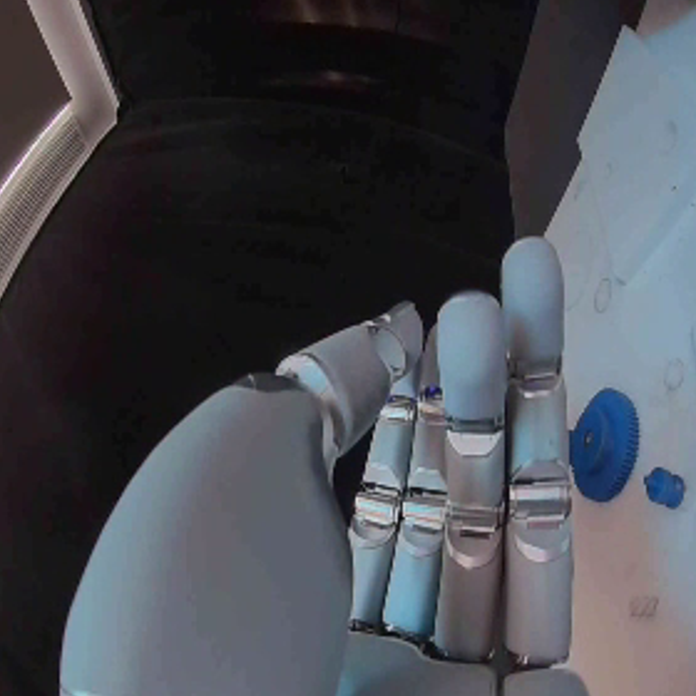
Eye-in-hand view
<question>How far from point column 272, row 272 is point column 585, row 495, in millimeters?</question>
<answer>~832 millimeters</answer>
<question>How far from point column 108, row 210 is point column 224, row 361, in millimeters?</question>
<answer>~820 millimeters</answer>
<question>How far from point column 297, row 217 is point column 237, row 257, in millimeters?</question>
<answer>~197 millimeters</answer>
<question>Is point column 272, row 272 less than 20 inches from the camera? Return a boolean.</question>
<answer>false</answer>
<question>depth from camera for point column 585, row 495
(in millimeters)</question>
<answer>~191 millimeters</answer>
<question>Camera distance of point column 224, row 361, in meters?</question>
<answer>~0.794 meters</answer>
